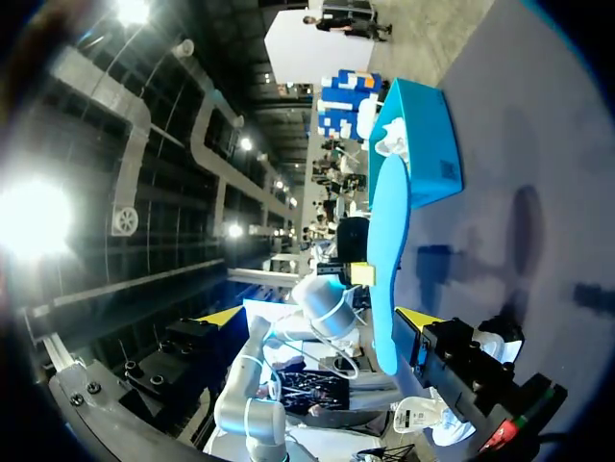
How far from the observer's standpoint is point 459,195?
0.377 meters

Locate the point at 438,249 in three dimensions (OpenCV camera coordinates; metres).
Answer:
(0.309, 0.034, 0.468)

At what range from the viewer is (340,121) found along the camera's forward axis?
423.8 centimetres

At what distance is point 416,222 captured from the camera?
24.00 inches

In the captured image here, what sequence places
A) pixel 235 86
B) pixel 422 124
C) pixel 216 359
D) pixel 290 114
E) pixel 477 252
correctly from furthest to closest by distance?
1. pixel 290 114
2. pixel 235 86
3. pixel 422 124
4. pixel 477 252
5. pixel 216 359

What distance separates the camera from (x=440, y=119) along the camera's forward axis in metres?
0.368

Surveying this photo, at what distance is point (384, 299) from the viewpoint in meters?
0.197

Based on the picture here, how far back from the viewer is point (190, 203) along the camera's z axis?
4575 mm

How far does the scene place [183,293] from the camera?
434.2 cm

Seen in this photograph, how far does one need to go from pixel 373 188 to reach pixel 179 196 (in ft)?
16.856

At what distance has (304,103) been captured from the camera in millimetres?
5808

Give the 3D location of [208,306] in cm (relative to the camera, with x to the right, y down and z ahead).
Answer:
(-347.1, 214.3, 527.4)

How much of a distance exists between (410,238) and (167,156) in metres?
5.151

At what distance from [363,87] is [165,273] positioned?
5952mm

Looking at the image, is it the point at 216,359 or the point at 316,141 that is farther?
the point at 316,141

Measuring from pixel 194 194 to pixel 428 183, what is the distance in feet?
18.832

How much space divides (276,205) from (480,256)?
7098mm

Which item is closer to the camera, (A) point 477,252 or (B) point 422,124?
(A) point 477,252

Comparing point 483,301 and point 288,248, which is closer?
point 483,301

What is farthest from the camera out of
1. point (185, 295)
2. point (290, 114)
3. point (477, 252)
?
point (290, 114)

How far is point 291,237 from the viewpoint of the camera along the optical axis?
273.74 inches

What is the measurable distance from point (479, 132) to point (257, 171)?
25.041 ft

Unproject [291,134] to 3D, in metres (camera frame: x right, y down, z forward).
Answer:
(-1.071, -3.749, 6.699)
